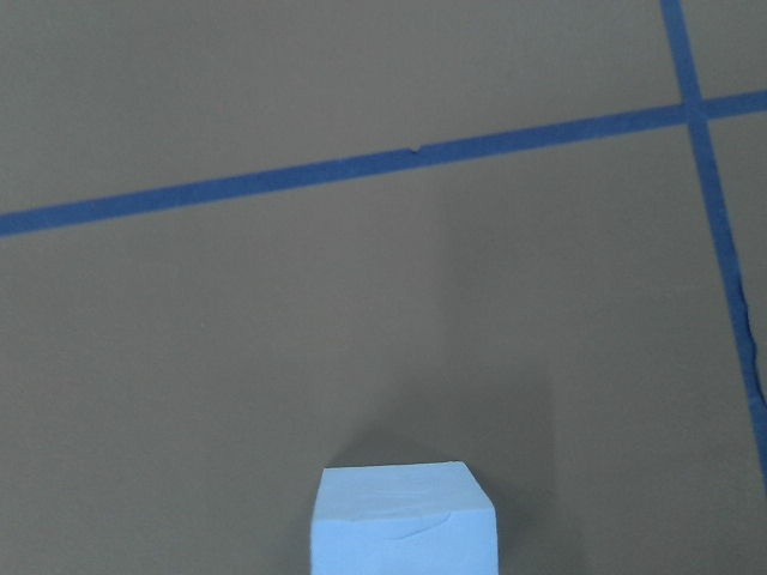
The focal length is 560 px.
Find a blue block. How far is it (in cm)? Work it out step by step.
Location: (390, 520)
Opposite edges: (313, 518), (495, 518)
Apparent span = 495 - 313 = 182 px
Real span ≈ 6.0 cm
Distance = focal length · real span / apparent span = 560 · 6.0 / 182 = 18.5 cm
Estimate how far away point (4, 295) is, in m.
0.241
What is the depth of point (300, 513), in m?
0.243
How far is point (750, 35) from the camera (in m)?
0.261
